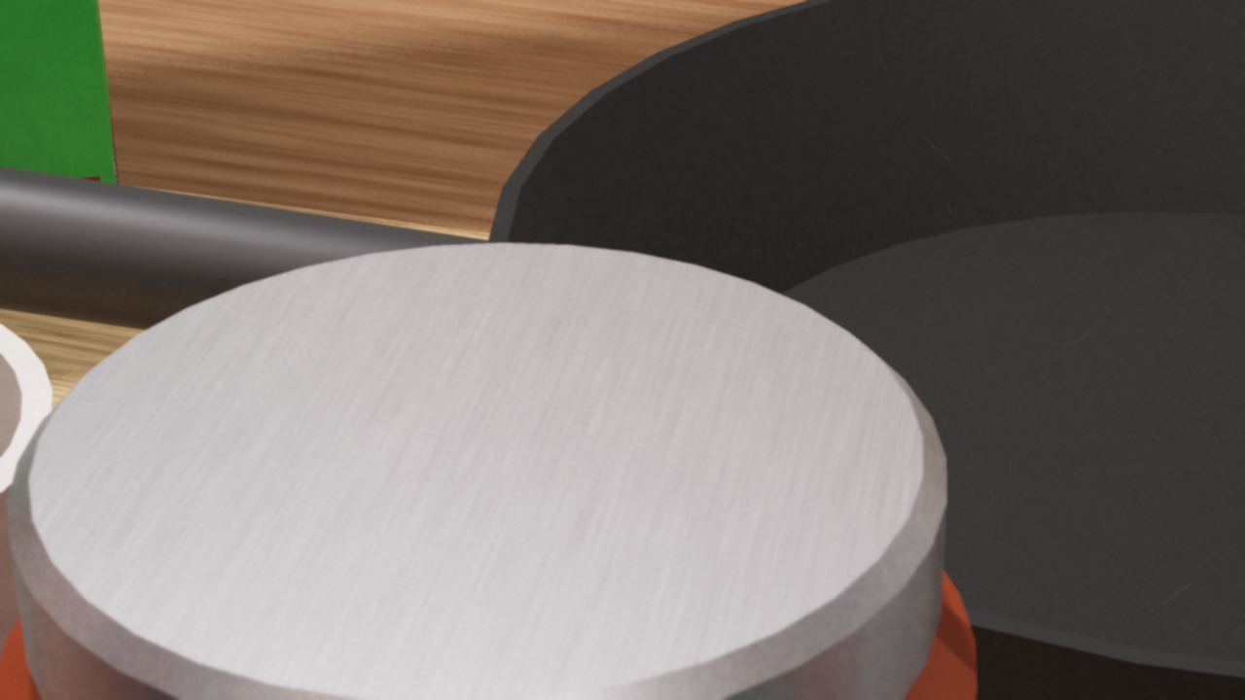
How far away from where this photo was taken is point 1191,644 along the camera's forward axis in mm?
377

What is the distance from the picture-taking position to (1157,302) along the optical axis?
1.542ft

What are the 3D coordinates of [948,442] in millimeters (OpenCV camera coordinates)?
(53, 15, 428)

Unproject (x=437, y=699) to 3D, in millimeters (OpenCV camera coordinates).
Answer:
(-13, 24, 180)

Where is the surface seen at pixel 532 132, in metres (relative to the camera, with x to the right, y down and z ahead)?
(-0.019, -0.046, 0.553)

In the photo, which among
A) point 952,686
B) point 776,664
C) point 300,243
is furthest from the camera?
point 300,243

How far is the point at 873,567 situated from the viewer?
0.636 feet

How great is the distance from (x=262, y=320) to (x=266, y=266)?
165 mm

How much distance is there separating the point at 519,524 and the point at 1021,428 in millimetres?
244

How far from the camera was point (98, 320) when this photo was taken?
1.306ft

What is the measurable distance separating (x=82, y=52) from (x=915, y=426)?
0.288 m

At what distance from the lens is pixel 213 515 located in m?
0.201

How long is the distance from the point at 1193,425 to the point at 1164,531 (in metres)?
0.034

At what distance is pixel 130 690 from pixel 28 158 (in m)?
0.302

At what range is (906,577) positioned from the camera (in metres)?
0.196

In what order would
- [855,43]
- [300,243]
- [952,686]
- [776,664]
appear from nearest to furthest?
1. [776,664]
2. [952,686]
3. [300,243]
4. [855,43]

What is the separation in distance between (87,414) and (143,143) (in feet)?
1.129

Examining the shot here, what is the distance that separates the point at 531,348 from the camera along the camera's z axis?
0.224 m

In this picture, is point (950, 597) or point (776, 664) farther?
point (950, 597)

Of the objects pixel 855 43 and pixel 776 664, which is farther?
pixel 855 43

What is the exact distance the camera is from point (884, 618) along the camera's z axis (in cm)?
19.3

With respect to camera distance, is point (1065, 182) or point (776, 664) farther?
point (1065, 182)

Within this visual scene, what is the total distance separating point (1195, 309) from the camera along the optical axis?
46.8cm
